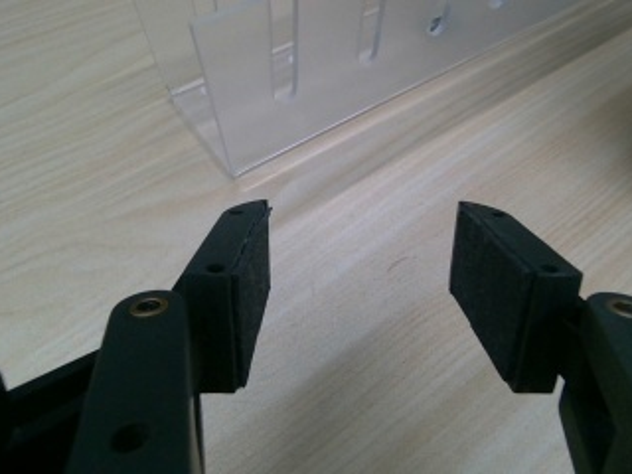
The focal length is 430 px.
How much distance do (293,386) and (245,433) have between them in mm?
19

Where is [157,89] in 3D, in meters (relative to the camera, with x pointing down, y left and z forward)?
(-0.070, 0.076, 0.208)

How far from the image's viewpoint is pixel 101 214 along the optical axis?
16.9 centimetres

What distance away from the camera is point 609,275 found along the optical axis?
0.149m

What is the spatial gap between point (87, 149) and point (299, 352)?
5.08 inches

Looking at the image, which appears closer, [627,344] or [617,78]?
[627,344]

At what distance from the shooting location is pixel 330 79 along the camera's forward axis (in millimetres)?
166

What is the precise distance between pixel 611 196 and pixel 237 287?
0.165m

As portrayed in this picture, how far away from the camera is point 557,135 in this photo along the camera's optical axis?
0.187 meters

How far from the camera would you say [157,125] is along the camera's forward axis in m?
0.194

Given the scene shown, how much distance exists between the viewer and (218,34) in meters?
0.125

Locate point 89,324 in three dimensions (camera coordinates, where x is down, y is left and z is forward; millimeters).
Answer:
(29, 75, 144)

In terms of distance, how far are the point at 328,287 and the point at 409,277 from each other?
0.029 m

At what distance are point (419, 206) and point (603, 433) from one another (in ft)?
0.371

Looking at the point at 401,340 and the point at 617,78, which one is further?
the point at 617,78

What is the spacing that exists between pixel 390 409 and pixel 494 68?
17.6cm

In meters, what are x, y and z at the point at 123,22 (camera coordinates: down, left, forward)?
(-0.118, 0.106, 0.239)

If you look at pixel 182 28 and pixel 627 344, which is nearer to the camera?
pixel 627 344

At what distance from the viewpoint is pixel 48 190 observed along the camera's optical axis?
176 millimetres

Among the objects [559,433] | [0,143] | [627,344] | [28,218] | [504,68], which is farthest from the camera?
[504,68]

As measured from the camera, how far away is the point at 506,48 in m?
0.222

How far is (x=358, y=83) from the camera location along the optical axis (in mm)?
177

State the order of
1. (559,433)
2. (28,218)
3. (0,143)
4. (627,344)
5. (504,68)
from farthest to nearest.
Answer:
1. (504,68)
2. (0,143)
3. (28,218)
4. (559,433)
5. (627,344)
